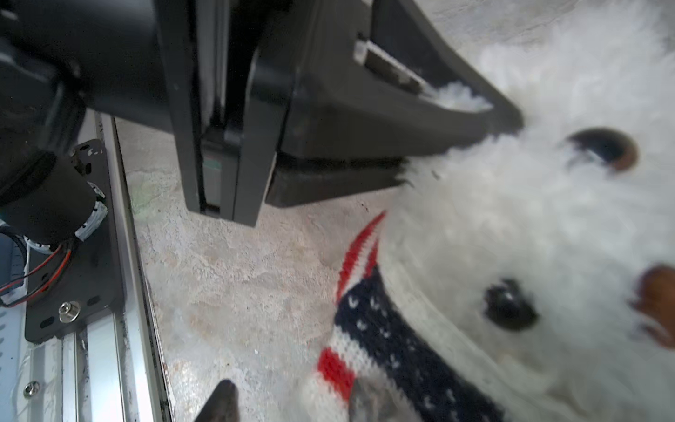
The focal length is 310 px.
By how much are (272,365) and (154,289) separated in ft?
0.371

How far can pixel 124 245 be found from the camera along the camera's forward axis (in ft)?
0.820

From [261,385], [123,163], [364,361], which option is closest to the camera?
[364,361]

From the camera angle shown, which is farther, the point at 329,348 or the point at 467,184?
the point at 329,348

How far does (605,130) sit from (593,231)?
0.028m

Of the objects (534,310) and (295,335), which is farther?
(295,335)

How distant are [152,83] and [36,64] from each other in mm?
27

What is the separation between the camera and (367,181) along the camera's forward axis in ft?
0.327

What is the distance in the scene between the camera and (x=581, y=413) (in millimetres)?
85

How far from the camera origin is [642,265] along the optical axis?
7.8 centimetres

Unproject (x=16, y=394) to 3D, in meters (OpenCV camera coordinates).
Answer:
(-0.222, 0.119, 0.182)

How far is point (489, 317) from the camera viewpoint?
0.091 meters

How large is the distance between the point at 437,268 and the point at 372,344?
34 mm

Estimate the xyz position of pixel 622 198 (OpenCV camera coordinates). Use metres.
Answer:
(0.064, -0.003, 0.084)

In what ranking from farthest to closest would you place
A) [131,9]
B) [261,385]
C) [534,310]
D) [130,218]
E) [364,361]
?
[130,218]
[261,385]
[364,361]
[534,310]
[131,9]

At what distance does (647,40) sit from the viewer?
111 millimetres

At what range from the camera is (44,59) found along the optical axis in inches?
2.60

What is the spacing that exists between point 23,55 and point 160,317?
0.655 ft

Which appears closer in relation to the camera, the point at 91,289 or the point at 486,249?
the point at 486,249

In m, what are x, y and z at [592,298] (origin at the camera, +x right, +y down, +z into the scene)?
(0.057, 0.019, 0.081)

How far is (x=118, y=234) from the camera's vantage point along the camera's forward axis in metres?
0.255

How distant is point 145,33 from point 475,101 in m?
0.093

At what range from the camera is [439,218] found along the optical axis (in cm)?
9.4
